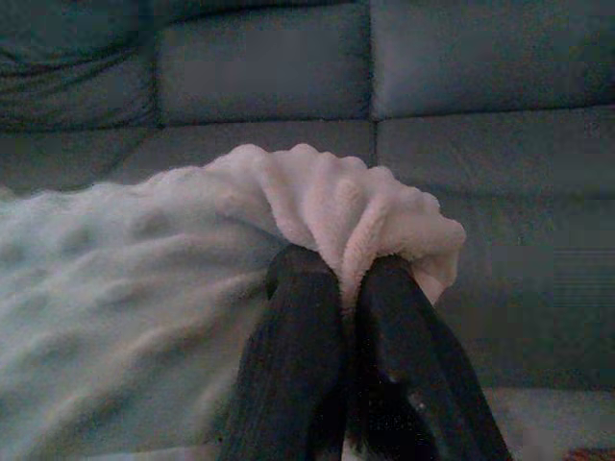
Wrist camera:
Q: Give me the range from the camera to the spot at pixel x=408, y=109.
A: About 89.5 cm
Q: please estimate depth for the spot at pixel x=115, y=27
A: About 91.5 cm
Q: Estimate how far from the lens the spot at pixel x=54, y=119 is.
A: About 97.5 cm
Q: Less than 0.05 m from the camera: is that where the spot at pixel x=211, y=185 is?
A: No
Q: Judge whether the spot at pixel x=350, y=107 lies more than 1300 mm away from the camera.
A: No
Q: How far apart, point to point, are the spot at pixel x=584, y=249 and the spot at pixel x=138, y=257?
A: About 58.5 cm
